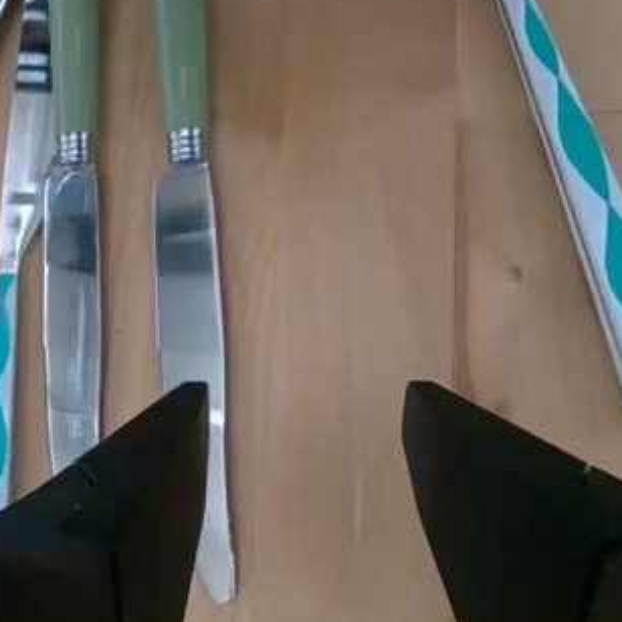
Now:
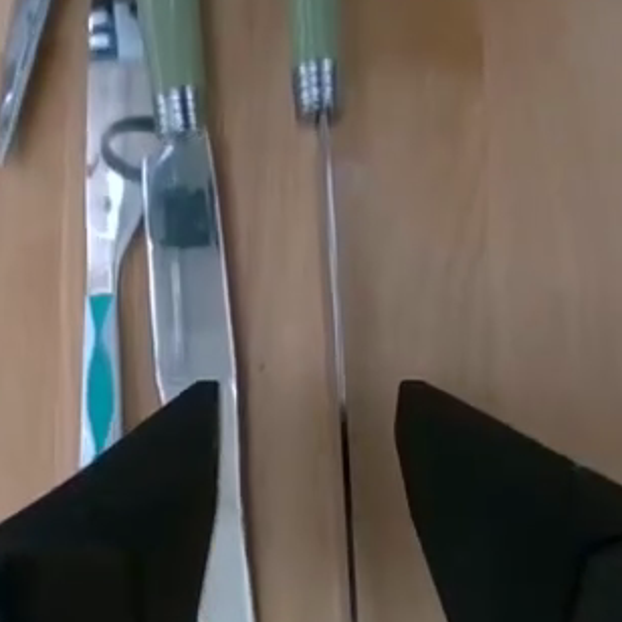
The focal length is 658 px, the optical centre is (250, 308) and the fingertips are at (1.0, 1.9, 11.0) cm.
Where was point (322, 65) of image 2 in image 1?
[189, 132]
